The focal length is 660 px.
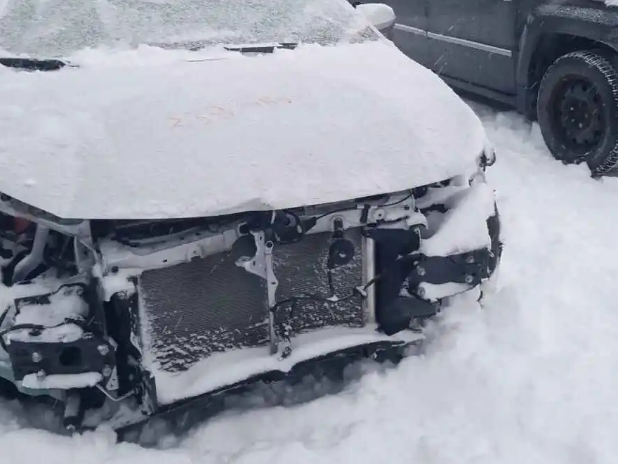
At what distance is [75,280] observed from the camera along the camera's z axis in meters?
2.26

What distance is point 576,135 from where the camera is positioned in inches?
184

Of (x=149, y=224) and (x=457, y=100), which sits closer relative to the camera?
(x=149, y=224)

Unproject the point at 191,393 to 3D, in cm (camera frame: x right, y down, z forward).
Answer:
(-41, 56, 230)

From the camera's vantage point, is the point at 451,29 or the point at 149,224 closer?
the point at 149,224

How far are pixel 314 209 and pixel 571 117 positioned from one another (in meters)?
3.03

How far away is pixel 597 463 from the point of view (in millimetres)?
2297

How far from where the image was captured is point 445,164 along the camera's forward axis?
7.98 feet

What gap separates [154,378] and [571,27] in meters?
3.68

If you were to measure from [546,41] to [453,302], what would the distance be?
264 centimetres

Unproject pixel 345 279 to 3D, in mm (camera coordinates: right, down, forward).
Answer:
(140, 181, 2577)

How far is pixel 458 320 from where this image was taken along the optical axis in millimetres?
2986

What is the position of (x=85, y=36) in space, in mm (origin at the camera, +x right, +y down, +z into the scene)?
(-992, -867, 2838)

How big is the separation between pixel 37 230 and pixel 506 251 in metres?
2.41

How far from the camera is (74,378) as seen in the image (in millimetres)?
2164

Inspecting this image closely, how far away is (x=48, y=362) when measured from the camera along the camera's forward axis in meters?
2.14

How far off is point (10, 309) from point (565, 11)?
3.98 metres

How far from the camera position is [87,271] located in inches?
88.0

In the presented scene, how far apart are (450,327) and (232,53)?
5.01ft

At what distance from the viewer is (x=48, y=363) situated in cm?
214

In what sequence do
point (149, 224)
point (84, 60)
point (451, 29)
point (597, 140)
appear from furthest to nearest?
point (451, 29)
point (597, 140)
point (84, 60)
point (149, 224)

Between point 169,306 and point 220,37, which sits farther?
point 220,37

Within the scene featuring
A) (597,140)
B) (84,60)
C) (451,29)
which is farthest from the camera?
(451,29)
